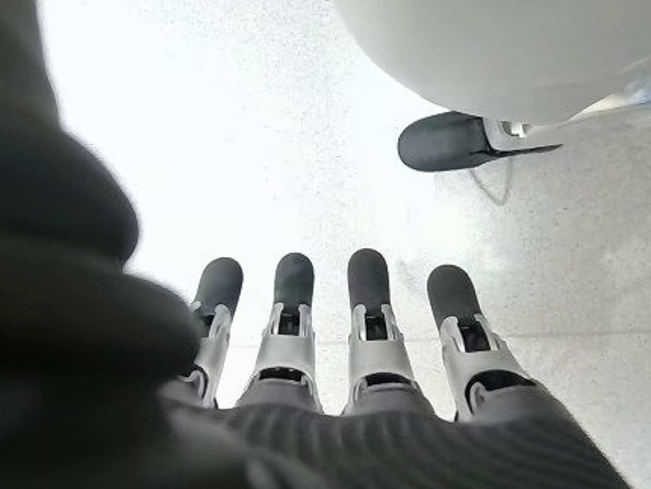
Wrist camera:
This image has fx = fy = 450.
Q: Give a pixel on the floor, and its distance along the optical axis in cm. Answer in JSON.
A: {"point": [635, 273], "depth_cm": 48.2}
